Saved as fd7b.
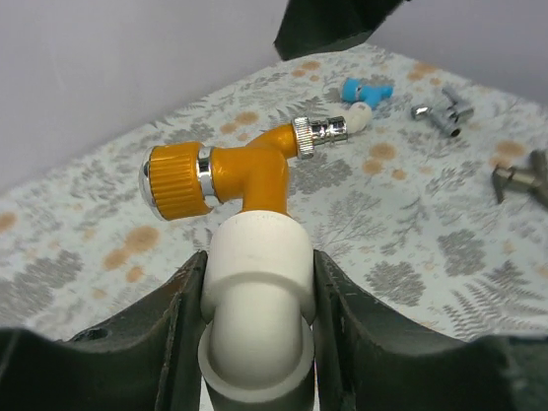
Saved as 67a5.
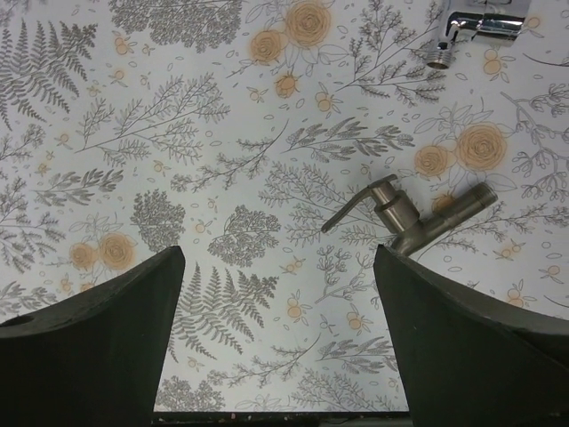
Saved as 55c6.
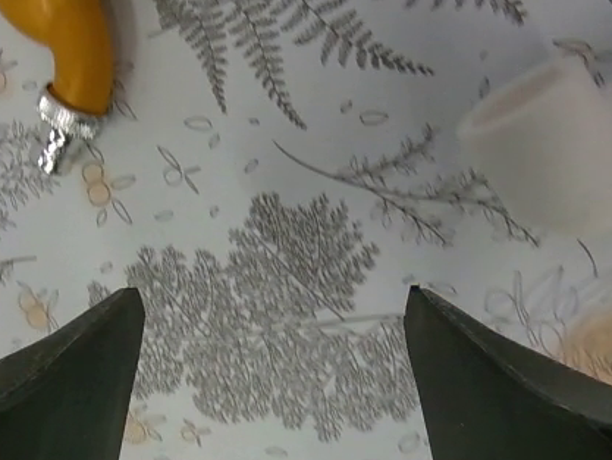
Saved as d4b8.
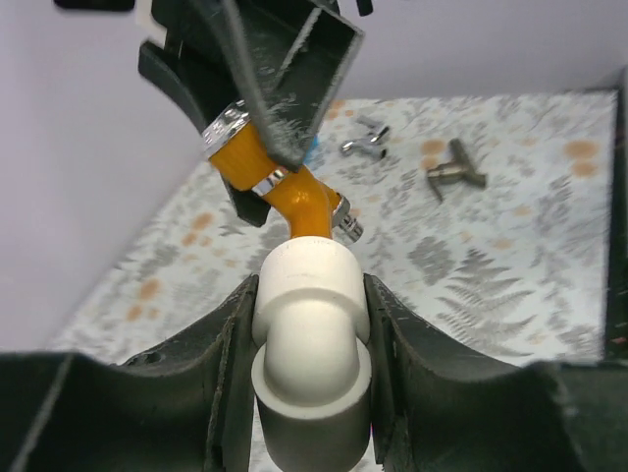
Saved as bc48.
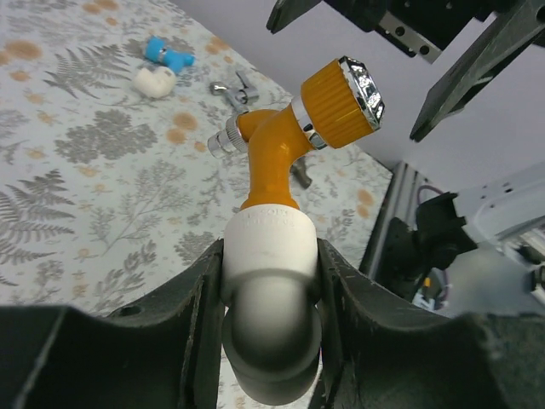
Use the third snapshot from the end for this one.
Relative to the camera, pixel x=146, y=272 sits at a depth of 21.2 cm.
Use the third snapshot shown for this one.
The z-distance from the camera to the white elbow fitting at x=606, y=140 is 13.6 cm.
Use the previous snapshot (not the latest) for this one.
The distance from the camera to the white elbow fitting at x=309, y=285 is 11.1 cm.
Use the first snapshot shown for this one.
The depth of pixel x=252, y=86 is 74.8 cm.
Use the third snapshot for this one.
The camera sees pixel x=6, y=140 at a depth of 21.6 cm.
